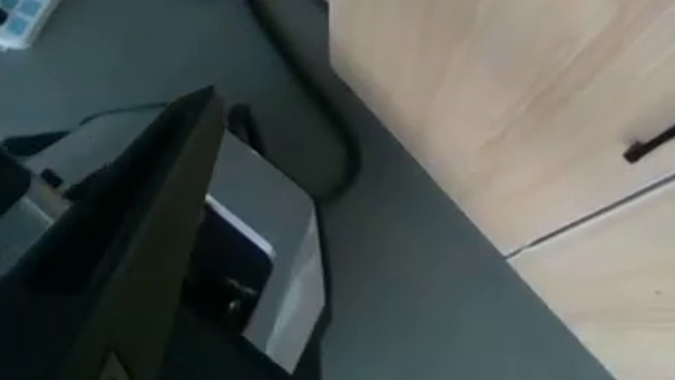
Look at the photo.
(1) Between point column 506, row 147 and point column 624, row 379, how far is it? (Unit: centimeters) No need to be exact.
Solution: approx. 62 centimeters
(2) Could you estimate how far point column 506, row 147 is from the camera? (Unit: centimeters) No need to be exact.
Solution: approx. 80 centimeters
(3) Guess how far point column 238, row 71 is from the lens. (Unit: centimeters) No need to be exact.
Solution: approx. 119 centimeters
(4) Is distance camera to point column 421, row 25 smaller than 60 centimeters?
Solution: nope
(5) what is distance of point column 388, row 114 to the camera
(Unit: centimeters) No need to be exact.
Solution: approx. 109 centimeters
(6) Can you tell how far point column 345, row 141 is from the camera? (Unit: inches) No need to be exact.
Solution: approx. 45 inches
